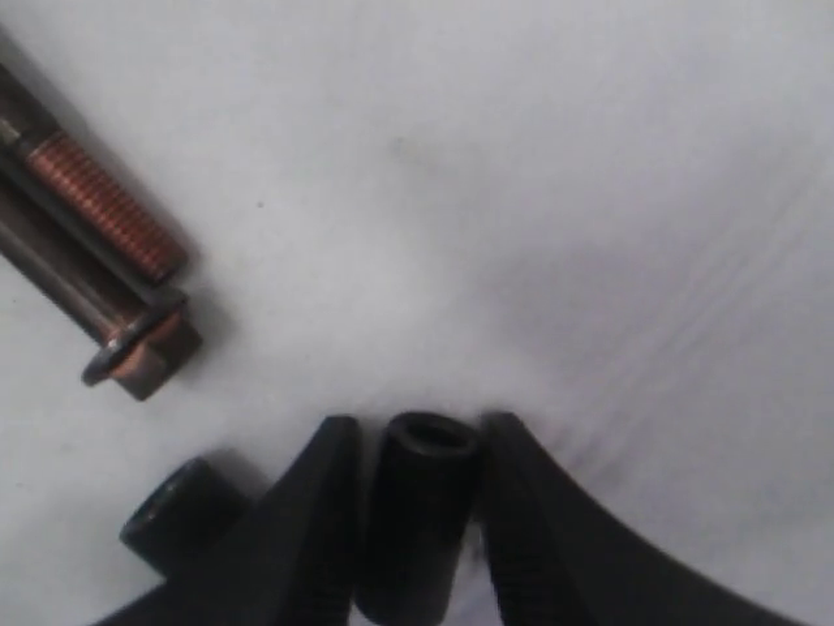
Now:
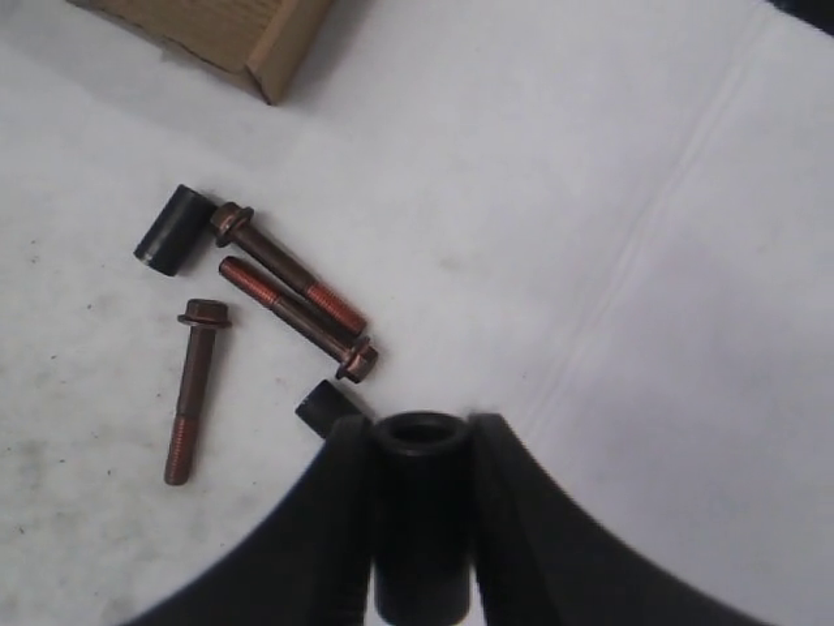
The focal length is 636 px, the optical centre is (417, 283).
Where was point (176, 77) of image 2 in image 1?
out of view
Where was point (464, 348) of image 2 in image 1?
[411, 343]
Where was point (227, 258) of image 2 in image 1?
out of view
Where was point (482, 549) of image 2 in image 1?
on the gripper
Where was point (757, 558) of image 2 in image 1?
out of view
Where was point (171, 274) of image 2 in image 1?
out of view
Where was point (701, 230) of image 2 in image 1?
out of view
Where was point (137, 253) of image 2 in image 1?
out of view
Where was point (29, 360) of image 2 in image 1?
out of view
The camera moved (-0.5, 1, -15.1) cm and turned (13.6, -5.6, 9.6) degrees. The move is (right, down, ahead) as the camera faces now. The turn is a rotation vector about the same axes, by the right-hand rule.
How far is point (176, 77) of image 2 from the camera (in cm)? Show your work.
In image 1: out of view, so can't triangulate
Depth ≈ 26.9 cm
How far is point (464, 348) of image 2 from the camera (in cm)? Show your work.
In image 1: (411, 343)
Lens distortion: small
With the camera's turn undone = (411, 343) rotated by (-13.6, 5.6, -9.6) degrees = (499, 497)
Disparity in y = 497 - 348 = 149 px
Pixels from centre = 497 - 283 = 214 px
Depth = (focal length · move down - pixels from centre · move ahead) / disparity = (636 · 1 - 214 · (-15.1)) / 149 = (636 - (-3231.4)) / 149 = 3867.4 / 149 = 26.0 cm
